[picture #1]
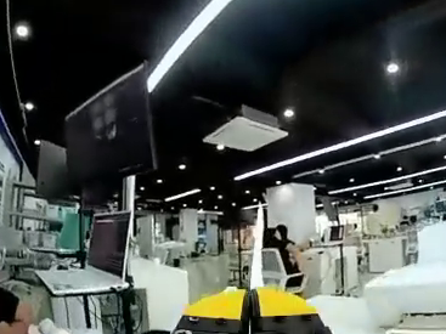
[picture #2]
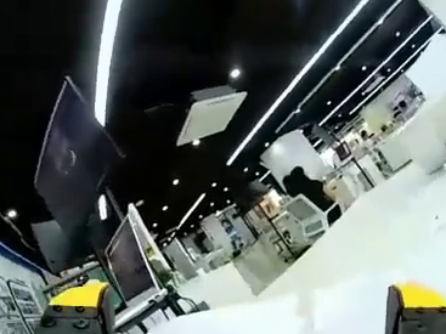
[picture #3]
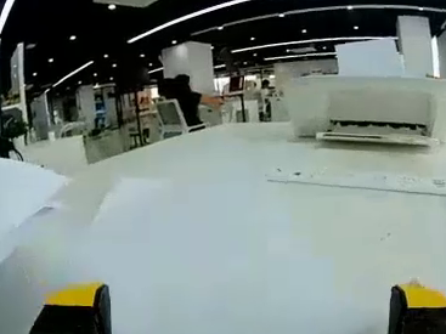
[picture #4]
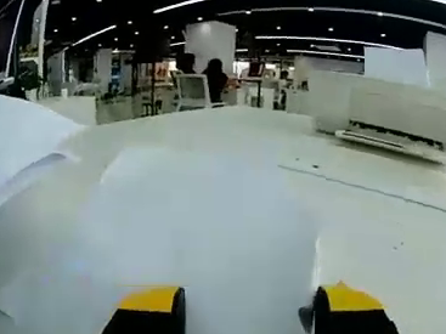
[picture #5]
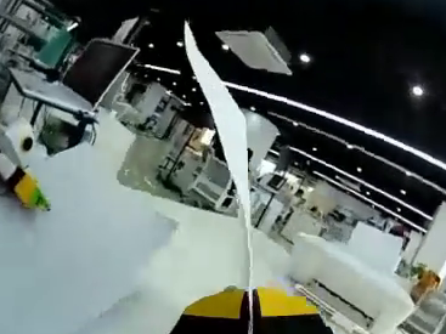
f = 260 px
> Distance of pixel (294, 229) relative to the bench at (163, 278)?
The distance separating the bench at (163, 278) and pixel (294, 229) is roughly 5.71 metres.
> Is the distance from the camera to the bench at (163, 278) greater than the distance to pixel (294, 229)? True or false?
false
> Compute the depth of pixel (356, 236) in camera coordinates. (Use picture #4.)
The estimated depth of pixel (356, 236) from the camera is 0.17 metres.
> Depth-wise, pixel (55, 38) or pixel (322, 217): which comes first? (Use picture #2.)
Comparing how far pixel (55, 38) and pixel (322, 217) are from the camera, the nearer is pixel (55, 38).
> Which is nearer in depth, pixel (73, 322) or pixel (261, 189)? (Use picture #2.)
Pixel (73, 322) and pixel (261, 189) differ in depth, and the closer of them is pixel (73, 322).
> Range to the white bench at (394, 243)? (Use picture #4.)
Seen from the camera, the white bench at (394, 243) lies at a depth of 0.16 metres.
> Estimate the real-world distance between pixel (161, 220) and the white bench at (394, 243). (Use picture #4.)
Measured point to point, pixel (161, 220) and the white bench at (394, 243) are 0.18 metres apart.
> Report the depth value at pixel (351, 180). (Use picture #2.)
Relative to the camera, pixel (351, 180) sits at a depth of 3.17 metres.
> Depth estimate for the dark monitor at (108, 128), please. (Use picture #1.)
The camera's distance to the dark monitor at (108, 128) comes out to 0.86 metres.
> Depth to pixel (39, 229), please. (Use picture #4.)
Pixel (39, 229) is at a depth of 0.16 metres.
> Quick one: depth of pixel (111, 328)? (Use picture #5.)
Pixel (111, 328) lies at roughly 0.23 metres from the camera.
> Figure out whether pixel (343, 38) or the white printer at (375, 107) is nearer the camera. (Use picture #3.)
When the white printer at (375, 107) and pixel (343, 38) are compared by distance to the camera, the closer is the white printer at (375, 107).
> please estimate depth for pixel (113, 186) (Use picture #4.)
The photo places pixel (113, 186) at a depth of 0.25 metres.
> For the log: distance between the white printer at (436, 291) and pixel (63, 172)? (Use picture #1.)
The estimated distance from pixel (63, 172) to the white printer at (436, 291) is 1.94 metres.
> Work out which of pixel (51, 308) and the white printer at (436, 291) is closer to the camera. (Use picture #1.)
Comparing pixel (51, 308) with the white printer at (436, 291), the nearer to the camera is the white printer at (436, 291).
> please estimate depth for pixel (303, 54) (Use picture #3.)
Pixel (303, 54) appears at a camera distance of 5.13 metres.
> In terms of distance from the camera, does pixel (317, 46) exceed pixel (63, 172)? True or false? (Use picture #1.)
true
